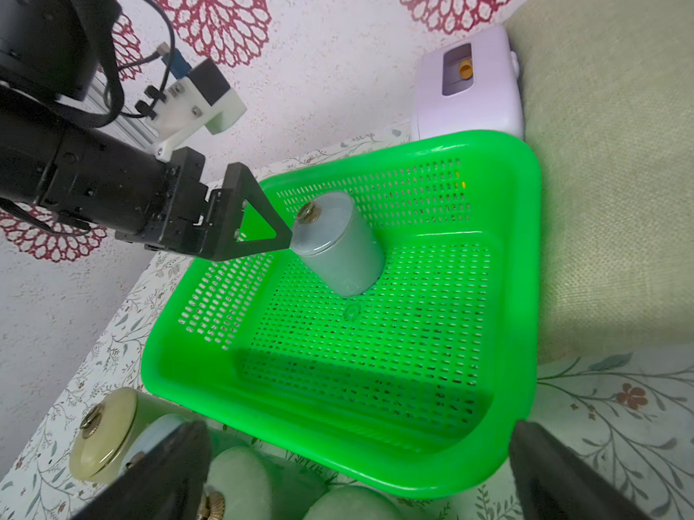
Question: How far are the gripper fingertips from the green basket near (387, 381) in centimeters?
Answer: Something like 22.0 cm.

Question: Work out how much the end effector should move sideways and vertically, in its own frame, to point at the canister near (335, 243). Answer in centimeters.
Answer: Shift 2.5 cm left and 4.2 cm down.

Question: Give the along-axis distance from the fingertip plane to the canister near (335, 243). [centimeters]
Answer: 22.4 cm forward.

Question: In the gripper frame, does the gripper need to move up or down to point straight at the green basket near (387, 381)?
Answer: It's down.

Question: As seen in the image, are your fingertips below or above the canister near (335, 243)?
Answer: The fingertips appear below the canister near (335, 243) in the image.

